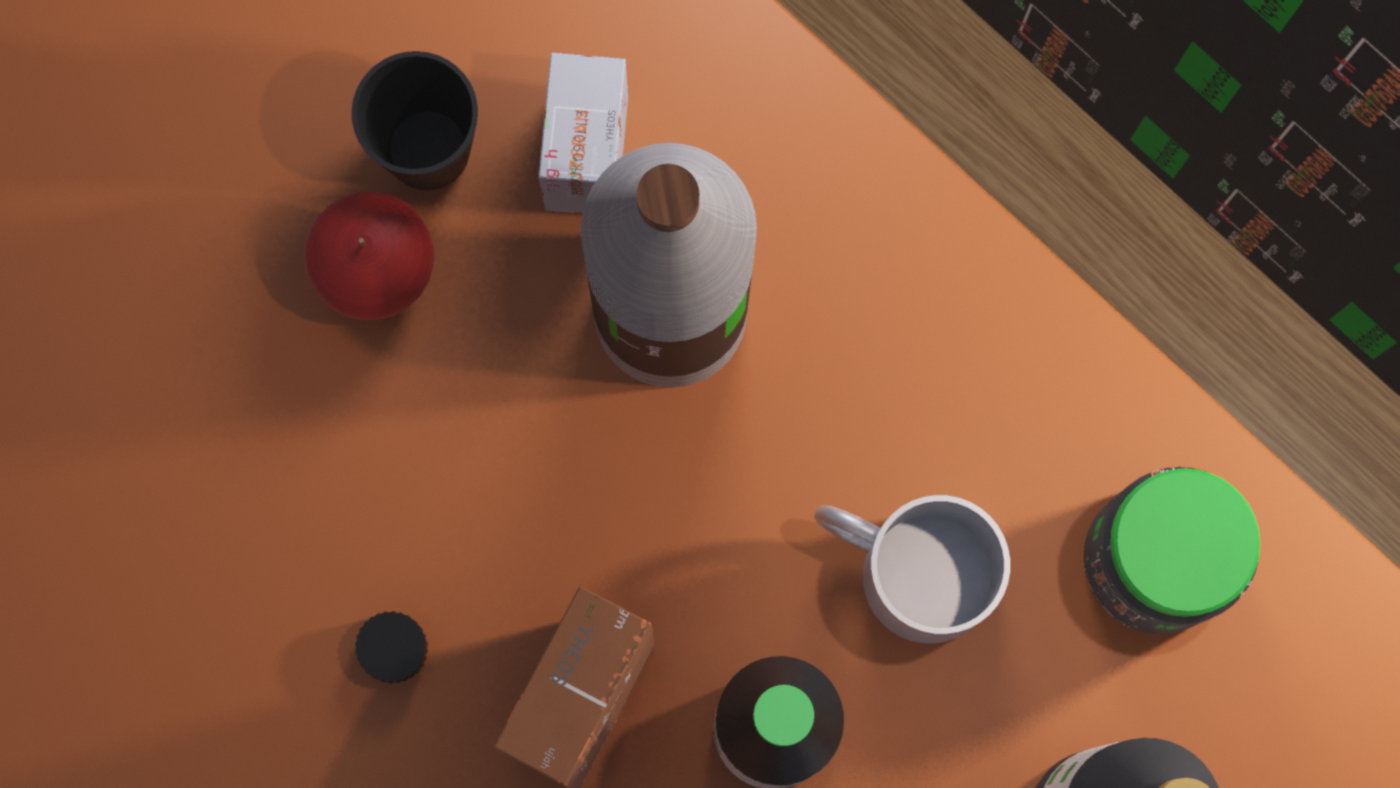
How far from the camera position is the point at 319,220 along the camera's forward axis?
5.459ft

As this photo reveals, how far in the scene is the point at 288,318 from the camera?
1.708 m

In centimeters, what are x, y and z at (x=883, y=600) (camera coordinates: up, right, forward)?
(-11.2, 10.0, 160.8)

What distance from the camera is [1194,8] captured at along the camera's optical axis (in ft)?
7.353

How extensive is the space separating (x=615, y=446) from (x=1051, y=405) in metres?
0.252

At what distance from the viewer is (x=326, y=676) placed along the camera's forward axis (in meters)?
1.677

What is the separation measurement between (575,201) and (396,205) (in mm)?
102

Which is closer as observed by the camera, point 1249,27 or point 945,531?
point 945,531

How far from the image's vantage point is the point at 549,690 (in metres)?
1.495

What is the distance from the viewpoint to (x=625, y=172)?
4.793 feet

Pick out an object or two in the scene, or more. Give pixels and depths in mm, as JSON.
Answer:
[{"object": "mug", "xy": [928, 565], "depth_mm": 1685}]

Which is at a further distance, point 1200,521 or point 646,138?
point 646,138

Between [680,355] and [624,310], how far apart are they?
0.107 meters

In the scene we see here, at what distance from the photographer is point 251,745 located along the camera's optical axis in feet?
5.482

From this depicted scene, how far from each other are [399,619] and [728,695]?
0.740 ft

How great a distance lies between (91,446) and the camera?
1.696m

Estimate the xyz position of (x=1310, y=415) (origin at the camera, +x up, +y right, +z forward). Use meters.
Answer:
(-0.019, 0.539, 2.616)

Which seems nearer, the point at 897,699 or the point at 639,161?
the point at 639,161
